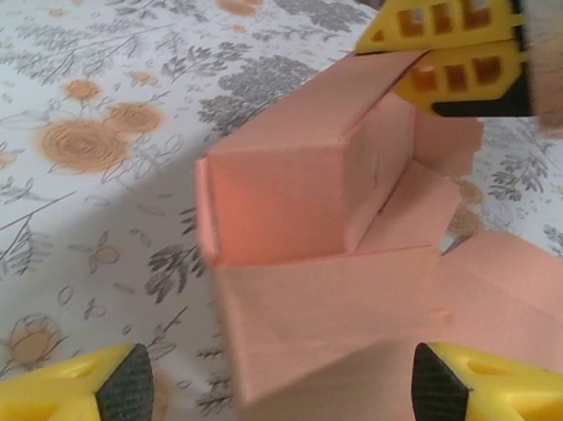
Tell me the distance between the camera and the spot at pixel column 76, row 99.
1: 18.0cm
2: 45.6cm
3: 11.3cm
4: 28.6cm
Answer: 4: 28.6cm
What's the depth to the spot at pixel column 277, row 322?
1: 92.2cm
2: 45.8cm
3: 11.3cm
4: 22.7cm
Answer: 3: 11.3cm
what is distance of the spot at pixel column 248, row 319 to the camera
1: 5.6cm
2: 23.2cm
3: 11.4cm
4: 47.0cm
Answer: 3: 11.4cm
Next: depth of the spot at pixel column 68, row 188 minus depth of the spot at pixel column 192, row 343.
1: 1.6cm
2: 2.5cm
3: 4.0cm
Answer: 3: 4.0cm
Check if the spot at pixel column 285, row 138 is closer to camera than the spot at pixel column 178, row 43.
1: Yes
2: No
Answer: 1: Yes
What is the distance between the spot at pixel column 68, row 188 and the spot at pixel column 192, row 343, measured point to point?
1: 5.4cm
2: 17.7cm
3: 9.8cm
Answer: 3: 9.8cm
